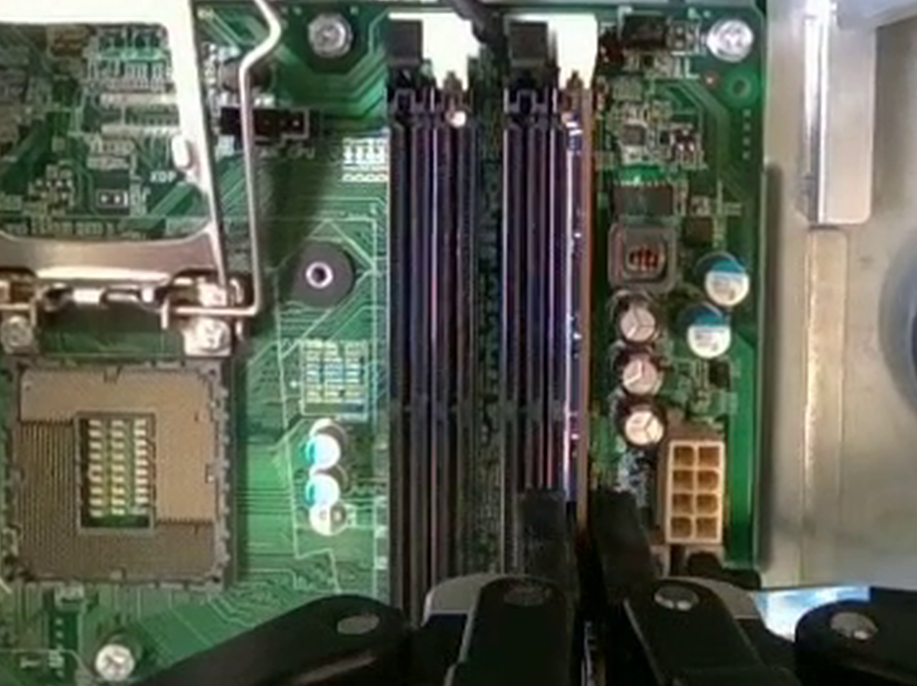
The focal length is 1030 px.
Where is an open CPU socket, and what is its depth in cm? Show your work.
Position in the image: (118, 469)
Opposite edges: (9, 472), (224, 472)
Size in the image = 224 - 9 = 215 px
Actual size ≈ 4.0 cm
Depth = focal length * actual size / size in the image = 1030 * 4.0 / 215 = 19.2 cm
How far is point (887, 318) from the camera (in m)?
0.203
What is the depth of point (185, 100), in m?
0.168
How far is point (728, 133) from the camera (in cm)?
18.6
